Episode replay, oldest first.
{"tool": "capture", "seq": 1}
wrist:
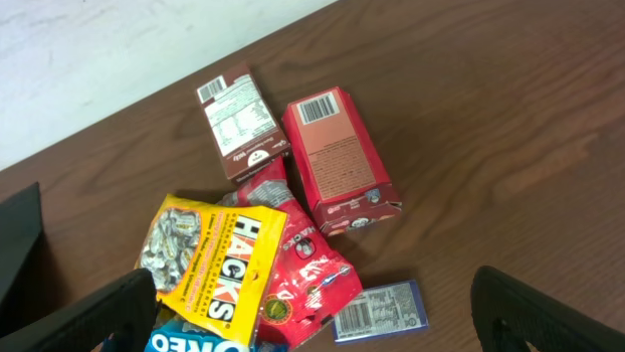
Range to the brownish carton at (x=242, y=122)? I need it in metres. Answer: About 0.374 m.
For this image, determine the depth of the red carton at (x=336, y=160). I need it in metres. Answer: About 0.313 m.
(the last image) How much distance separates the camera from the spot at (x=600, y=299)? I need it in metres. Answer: About 0.259 m.
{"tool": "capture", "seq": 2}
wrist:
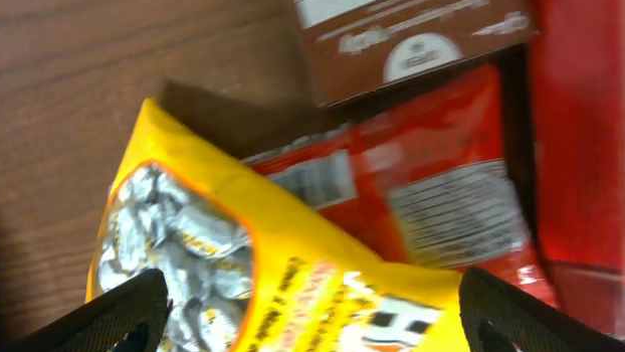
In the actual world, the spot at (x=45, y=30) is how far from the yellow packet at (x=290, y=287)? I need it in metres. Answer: About 0.175 m.
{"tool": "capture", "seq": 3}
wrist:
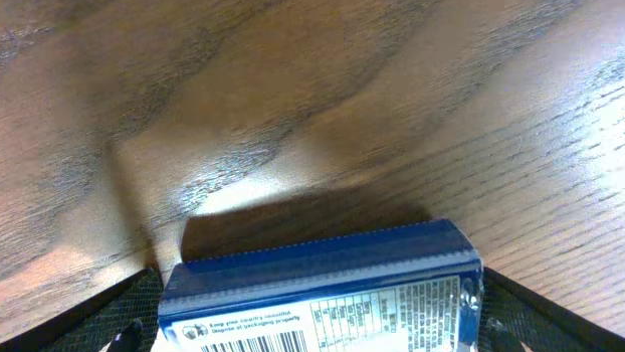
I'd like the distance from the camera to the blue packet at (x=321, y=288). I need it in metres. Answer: About 0.077 m.
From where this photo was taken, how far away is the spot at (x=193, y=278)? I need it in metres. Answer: About 0.084 m.
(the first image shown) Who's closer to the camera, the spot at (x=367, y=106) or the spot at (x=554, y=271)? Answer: The spot at (x=554, y=271).
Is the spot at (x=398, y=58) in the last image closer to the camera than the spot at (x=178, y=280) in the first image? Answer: Yep.
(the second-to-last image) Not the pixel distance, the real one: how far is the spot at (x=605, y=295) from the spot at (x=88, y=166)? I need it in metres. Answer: About 0.222 m.
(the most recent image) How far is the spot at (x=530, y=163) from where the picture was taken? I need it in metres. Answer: About 0.088 m.
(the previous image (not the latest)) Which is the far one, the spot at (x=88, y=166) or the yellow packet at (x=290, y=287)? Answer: The spot at (x=88, y=166).
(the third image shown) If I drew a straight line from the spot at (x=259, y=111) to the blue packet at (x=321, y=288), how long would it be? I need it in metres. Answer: About 0.044 m.
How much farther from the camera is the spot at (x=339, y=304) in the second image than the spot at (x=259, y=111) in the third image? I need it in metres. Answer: 0.025 m.
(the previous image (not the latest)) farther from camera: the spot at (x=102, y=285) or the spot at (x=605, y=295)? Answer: The spot at (x=102, y=285).
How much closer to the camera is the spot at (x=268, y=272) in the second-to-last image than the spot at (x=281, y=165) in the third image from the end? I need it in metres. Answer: 0.231 m.
